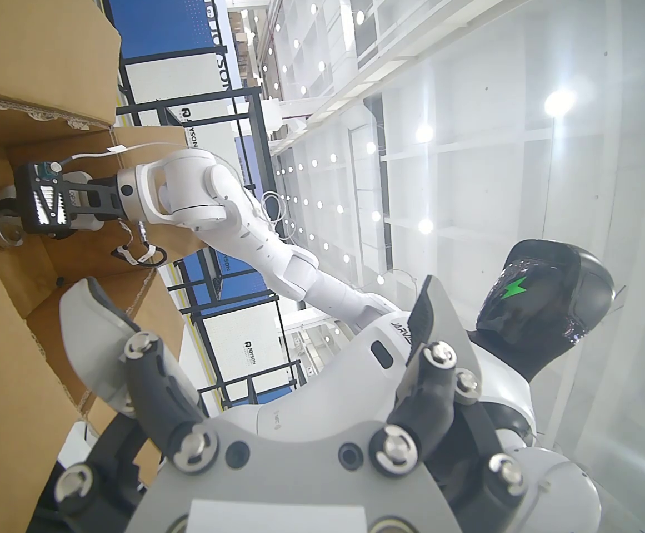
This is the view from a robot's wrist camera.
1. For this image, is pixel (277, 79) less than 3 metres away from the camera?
No
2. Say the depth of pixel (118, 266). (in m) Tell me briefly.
Depth: 0.41 metres.
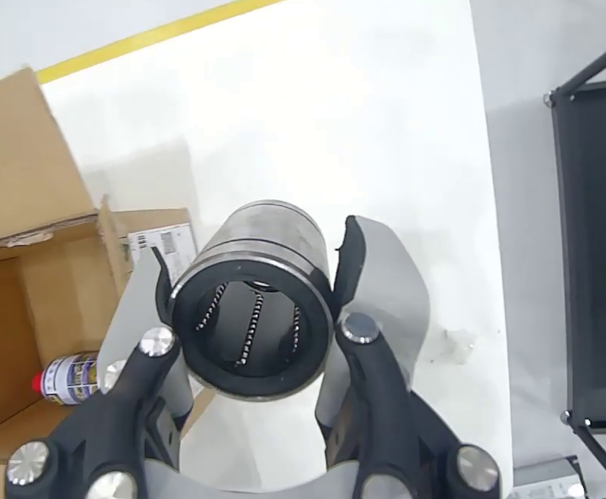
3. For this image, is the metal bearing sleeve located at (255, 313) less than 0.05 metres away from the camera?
No
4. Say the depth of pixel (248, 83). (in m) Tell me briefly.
Depth: 0.41 metres.
